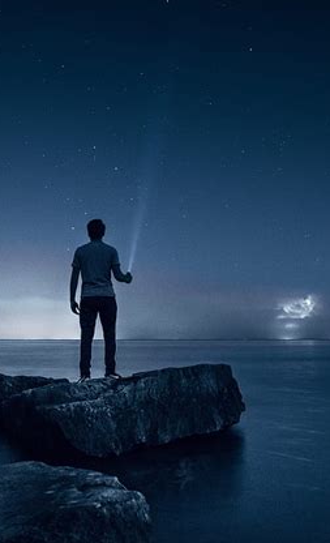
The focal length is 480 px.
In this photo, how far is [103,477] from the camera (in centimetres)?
338

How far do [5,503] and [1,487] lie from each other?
0.40m

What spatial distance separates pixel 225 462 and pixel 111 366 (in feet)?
7.10

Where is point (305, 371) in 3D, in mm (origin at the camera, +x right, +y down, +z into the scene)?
(7545, 5457, 25690)

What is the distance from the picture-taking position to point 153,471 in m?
5.58

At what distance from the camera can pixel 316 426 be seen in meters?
9.19

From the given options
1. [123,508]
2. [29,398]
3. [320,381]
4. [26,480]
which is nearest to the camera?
[123,508]

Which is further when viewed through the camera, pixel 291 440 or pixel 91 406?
pixel 291 440

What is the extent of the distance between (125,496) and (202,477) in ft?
9.13

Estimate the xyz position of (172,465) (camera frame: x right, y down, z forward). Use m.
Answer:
(0.10, 2.39, 5.90)

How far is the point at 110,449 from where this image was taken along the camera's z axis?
20.3ft

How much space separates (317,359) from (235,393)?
109 ft

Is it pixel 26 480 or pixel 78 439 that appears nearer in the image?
pixel 26 480

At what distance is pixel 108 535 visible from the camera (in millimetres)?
2629

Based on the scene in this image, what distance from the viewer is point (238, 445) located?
23.6ft

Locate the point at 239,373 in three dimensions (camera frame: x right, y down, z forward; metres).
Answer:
(3.72, 5.21, 23.99)

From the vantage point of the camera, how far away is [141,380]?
22.0 ft

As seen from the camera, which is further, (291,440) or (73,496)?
(291,440)

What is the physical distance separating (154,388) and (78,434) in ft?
4.26

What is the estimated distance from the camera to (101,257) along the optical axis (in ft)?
23.6

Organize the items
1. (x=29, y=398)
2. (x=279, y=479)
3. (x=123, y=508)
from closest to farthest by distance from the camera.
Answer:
(x=123, y=508) → (x=279, y=479) → (x=29, y=398)

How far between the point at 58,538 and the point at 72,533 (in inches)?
3.3

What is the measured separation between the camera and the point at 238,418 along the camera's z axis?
8.23 m
